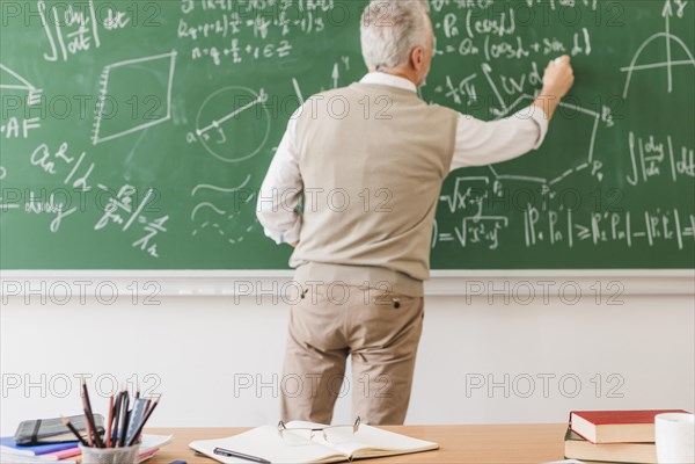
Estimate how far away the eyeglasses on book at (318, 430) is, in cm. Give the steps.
Edge pixels: (277, 430), (360, 427)
True size parallel to the image plane ≈ 15.6 cm
Size in the image = √((360 - 277)² + (430 - 427)²) = 83 px
Focal length ≈ 830 px
Distance = focal length × true size / size in the image = 830 × 15.6 / 83 = 156.0 cm
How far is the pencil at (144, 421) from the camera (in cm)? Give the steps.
Edge pixels: (158, 396), (129, 445)
True size parallel to the image plane ≈ 8.9 cm
Size in the image = √((158 - 129)² + (445 - 396)²) = 57 px
Distance = focal length × true size / size in the image = 830 × 8.9 / 57 = 129.6 cm
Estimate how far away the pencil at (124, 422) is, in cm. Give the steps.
Edge pixels: (126, 390), (122, 446)
True size parallel to the image plane ≈ 8.8 cm
Size in the image = √((126 - 122)² + (446 - 390)²) = 56 px
Distance = focal length × true size / size in the image = 830 × 8.8 / 56 = 130.4 cm
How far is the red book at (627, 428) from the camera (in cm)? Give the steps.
Edge pixels: (569, 414), (687, 412)
True size parallel to the image plane ≈ 20.0 cm
Size in the image = √((687 - 569)² + (414 - 412)²) = 118 px
Distance = focal length × true size / size in the image = 830 × 20.0 / 118 = 140.7 cm
